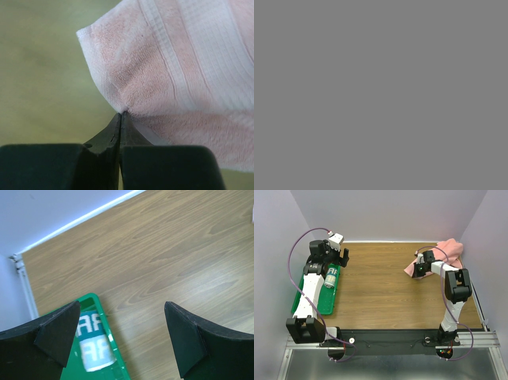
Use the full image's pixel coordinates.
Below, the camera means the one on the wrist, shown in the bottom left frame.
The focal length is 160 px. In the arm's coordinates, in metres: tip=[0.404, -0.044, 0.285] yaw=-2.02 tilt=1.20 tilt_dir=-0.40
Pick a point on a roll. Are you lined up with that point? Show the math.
Roll: pixel (93, 346)
Spot straight below the gripper: (140, 324)
Gap right in the image: about -0.099 m
Gap up in the image: about -0.053 m
Image right, in the arm's axes = (cos(yaw), sin(yaw)) = (cos(-2.02), sin(-2.02)) = (-0.434, -0.901)
Image up, in the arm's axes = (-sin(yaw), cos(yaw)) = (0.901, -0.434)
Move = gap right * image right + gap up * image up = -0.099 * (-0.434, -0.901) + (-0.053) * (0.901, -0.434) = (-0.005, 0.112) m
Goal = tip + move = (0.404, -0.044) + (-0.005, 0.112) = (0.399, 0.068) m
Length of the move = sqrt((-0.005)^2 + 0.112^2) = 0.112 m
Lined up (within 0.02 m)? 0.112 >= 0.02, so no
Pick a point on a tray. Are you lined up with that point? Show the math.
Tray: pixel (102, 314)
Spot straight below the gripper: (140, 324)
Gap right in the image: about -0.083 m
Gap up in the image: about 0.020 m
Image right, in the arm's axes = (cos(yaw), sin(yaw)) = (cos(-2.02), sin(-2.02)) = (-0.434, -0.901)
Image up, in the arm's axes = (-sin(yaw), cos(yaw)) = (0.901, -0.434)
Move = gap right * image right + gap up * image up = -0.083 * (-0.434, -0.901) + 0.020 * (0.901, -0.434) = (0.054, 0.066) m
Goal = tip + move = (0.404, -0.044) + (0.054, 0.066) = (0.458, 0.022) m
Length of the move = sqrt(0.054^2 + 0.066^2) = 0.085 m
Lined up (within 0.02 m)? 0.085 >= 0.02, so no
